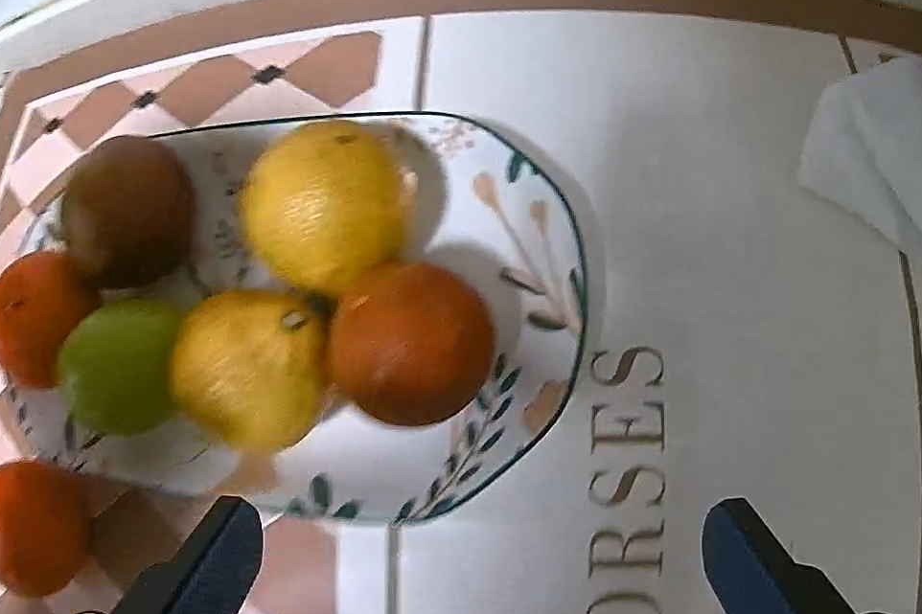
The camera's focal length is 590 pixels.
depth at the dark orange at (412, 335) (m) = 0.17
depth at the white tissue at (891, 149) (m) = 0.22
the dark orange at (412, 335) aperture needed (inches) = 2
